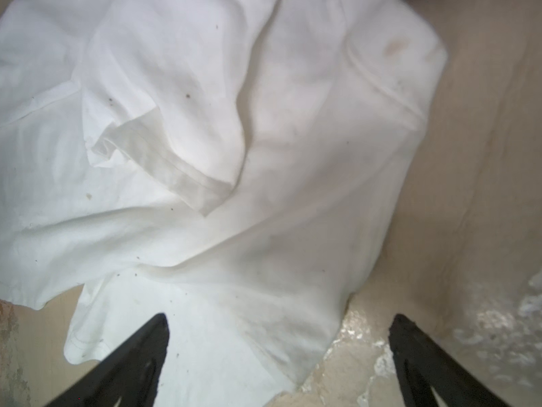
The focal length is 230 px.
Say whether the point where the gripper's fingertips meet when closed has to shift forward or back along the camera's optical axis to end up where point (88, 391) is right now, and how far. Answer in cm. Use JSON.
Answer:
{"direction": "back", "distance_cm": 3.3}

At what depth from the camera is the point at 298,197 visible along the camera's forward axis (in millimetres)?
129

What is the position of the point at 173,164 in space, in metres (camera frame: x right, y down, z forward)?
(-0.069, -0.026, 0.165)

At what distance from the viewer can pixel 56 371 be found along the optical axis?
0.289 metres

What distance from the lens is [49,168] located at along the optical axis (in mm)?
265

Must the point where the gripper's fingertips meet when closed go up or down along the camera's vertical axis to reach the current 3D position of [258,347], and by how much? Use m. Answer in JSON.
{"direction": "down", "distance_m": 0.033}

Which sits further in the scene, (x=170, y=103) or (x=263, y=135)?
(x=170, y=103)

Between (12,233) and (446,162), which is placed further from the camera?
(12,233)

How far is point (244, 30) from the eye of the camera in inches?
5.40

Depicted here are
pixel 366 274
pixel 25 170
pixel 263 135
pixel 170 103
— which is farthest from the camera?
pixel 25 170

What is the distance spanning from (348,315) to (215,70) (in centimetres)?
15.9

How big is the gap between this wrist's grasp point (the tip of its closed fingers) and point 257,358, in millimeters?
63

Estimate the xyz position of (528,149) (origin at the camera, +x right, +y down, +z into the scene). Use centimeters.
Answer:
(10.1, -2.0, 8.5)

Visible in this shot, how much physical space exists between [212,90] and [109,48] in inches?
4.02

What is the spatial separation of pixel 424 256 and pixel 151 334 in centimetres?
11.8

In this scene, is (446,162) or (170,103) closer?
(446,162)

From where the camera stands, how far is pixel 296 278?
0.127 meters

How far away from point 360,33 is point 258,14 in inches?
2.42

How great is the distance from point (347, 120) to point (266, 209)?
2.55 inches

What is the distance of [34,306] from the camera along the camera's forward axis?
0.302 meters

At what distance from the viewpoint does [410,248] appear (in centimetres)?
10.6

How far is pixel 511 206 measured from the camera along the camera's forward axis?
3.47 inches

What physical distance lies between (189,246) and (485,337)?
168mm

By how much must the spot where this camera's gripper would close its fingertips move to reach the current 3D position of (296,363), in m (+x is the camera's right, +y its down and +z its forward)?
(0.012, 0.035, 0.035)

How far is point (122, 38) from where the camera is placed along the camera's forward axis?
17.1 centimetres

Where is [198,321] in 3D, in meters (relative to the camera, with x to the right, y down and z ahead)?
(-0.054, 0.082, 0.173)

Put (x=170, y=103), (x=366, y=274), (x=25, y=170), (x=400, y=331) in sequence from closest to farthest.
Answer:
1. (x=400, y=331)
2. (x=366, y=274)
3. (x=170, y=103)
4. (x=25, y=170)
